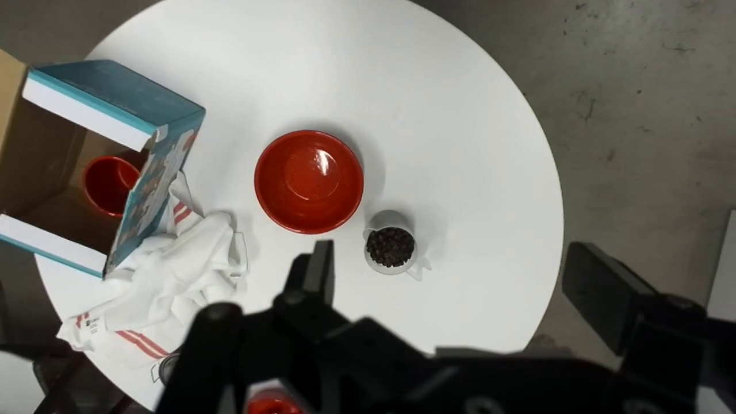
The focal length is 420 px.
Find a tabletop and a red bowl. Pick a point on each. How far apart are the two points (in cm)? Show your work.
Tabletop: pixel (477, 172), depth ≈ 68.5 cm
Red bowl: pixel (308, 183), depth ≈ 68.2 cm
Offset across the image ≈ 27.5 cm
Depth offset = 68.5 - 68.2 = 0.3 cm
Total distance = √(offset across the image² + depth offset²) = √(27.5² + 0.3²) = 27.5 cm
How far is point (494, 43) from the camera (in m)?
1.348
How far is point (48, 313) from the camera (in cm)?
171.4
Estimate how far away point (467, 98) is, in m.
0.641
